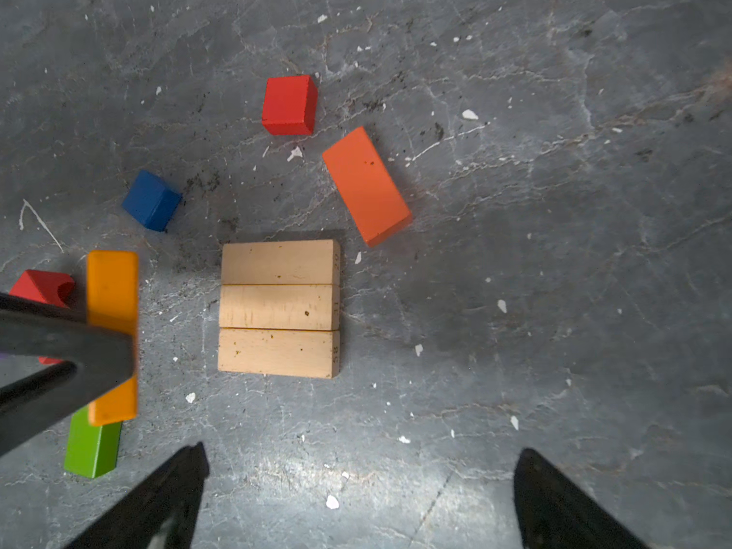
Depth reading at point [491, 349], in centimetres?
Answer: 17.6cm
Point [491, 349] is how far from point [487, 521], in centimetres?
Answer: 8.2cm
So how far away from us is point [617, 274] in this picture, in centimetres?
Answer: 16.6cm
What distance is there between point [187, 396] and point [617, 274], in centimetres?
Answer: 26.3cm
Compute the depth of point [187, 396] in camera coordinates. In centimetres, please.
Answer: 21.6cm
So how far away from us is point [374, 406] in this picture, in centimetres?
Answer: 18.7cm
